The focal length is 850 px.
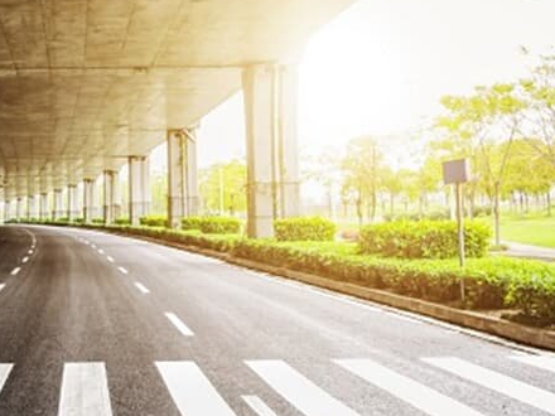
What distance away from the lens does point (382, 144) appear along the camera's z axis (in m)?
69.3

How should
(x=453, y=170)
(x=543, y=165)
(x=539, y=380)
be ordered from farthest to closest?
1. (x=543, y=165)
2. (x=453, y=170)
3. (x=539, y=380)

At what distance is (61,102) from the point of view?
42.3 m

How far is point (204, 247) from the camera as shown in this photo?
3809cm

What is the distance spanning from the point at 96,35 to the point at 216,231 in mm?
19367

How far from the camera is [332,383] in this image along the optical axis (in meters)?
8.69

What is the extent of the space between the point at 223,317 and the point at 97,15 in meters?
13.0

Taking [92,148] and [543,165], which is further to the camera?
[92,148]

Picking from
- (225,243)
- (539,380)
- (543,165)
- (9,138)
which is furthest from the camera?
(9,138)

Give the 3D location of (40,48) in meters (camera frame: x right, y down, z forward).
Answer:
(-8.16, -5.50, 28.27)

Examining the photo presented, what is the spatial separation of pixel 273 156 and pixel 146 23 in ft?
34.0

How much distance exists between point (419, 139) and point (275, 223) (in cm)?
2191

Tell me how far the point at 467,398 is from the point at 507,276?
18.7ft

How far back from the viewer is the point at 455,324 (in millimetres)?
13447

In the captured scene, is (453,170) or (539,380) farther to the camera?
(453,170)

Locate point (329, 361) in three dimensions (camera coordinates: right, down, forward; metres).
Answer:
(0.57, 1.76, 10.04)

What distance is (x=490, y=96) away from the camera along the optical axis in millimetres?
38530

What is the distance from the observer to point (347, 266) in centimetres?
1976

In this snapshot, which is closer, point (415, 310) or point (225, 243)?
point (415, 310)

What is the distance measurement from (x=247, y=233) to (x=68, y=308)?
20051 millimetres

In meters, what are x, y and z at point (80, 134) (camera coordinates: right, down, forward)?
(-13.67, -5.09, 57.29)

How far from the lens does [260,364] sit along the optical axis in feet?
31.9

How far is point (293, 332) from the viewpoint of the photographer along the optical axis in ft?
41.0
